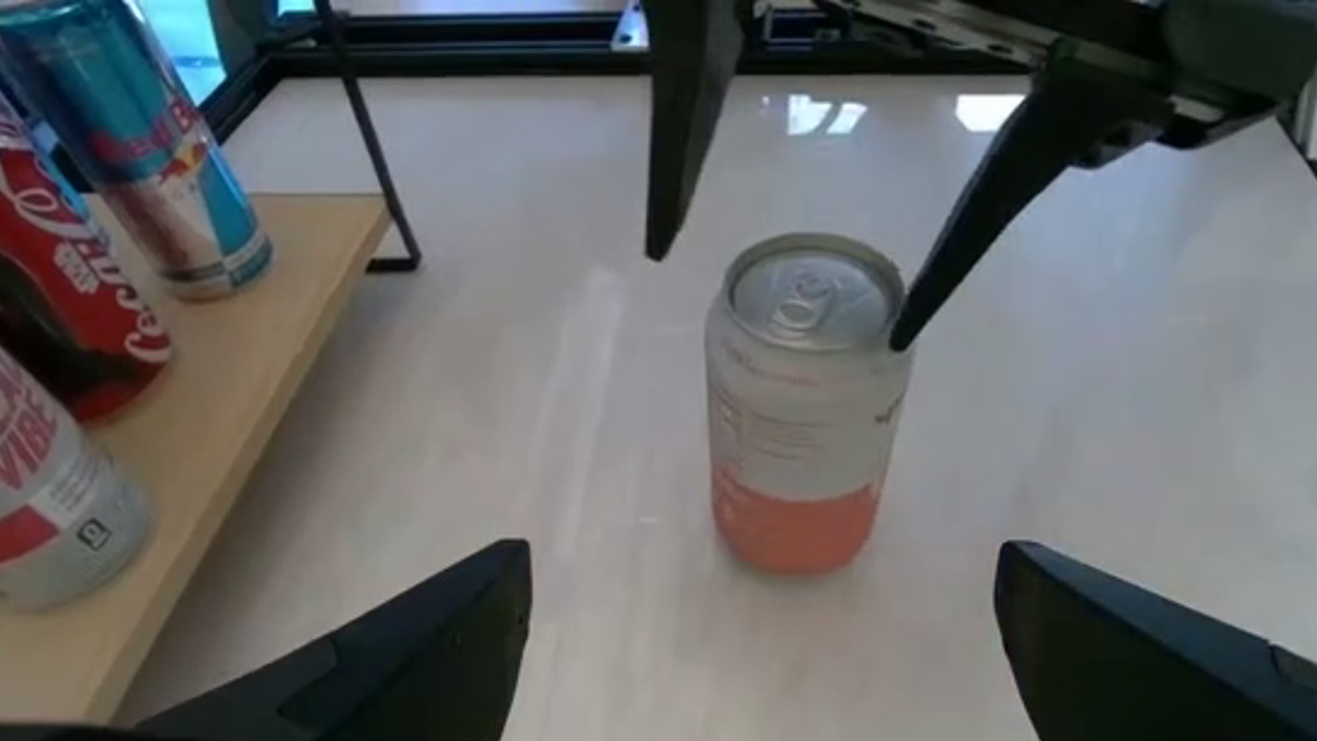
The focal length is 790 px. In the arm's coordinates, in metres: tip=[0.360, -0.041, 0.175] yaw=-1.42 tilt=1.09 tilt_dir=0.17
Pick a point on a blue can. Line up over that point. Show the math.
Blue can: at (73, 47)
Spot straight below the gripper: below the picture
Gap right in the picture ≈ -0.227 m
Gap up in the picture ≈ 0.238 m
Picture right, in the arm's axes = (cos(yaw), sin(yaw)) = (cos(-1.42), sin(-1.42)) = (0.150, -0.989)
Picture up, in the arm's axes = (-sin(yaw), cos(yaw)) = (0.989, 0.150)
Move = gap right · picture right + gap up · picture up = -0.227 · (0.150, -0.989) + 0.238 · (0.989, 0.150) = (0.201, 0.260) m
Target = tip + move = (0.360, -0.041) + (0.201, 0.260) = (0.561, 0.219) m
Distance to move = √(0.201² + 0.260²) = 0.329 m
Lined up already (within 0.02 m)? 0.329 ≥ 0.02, so no
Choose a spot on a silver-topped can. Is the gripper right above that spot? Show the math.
Silver-topped can: at (10, 500)
Spot straight below the gripper: below the picture
Gap right in the picture ≈ -0.209 m
Gap up in the picture ≈ 0.084 m
Picture right, in the arm's axes = (cos(yaw), sin(yaw)) = (cos(-1.42), sin(-1.42)) = (0.150, -0.989)
Picture up, in the arm's axes = (-sin(yaw), cos(yaw)) = (0.989, 0.150)
Move = gap right · picture right + gap up · picture up = -0.209 · (0.150, -0.989) + 0.084 · (0.989, 0.150) = (0.052, 0.219) m
Target = tip + move = (0.360, -0.041) + (0.052, 0.219) = (0.412, 0.178) m
Distance to move = √(0.052² + 0.219²) = 0.225 m
Lined up (within 0.02 m)? 0.225 ≥ 0.02, so no
